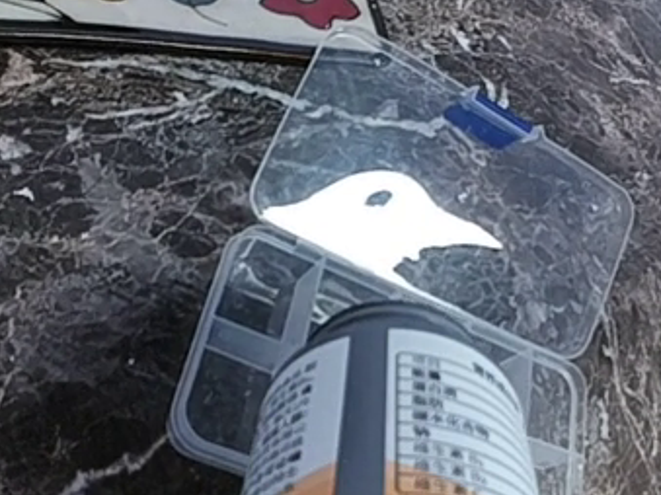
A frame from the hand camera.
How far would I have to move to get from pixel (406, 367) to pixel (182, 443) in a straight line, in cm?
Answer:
~8.3 centimetres
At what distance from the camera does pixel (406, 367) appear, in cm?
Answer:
~10.7 centimetres
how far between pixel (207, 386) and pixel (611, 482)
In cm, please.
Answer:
~15.3 centimetres
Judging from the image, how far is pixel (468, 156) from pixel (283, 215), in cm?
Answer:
~9.2 centimetres
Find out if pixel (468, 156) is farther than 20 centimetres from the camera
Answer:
yes
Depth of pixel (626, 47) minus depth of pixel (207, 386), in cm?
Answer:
~21.3 centimetres
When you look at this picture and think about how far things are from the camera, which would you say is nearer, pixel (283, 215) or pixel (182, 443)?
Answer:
pixel (182, 443)
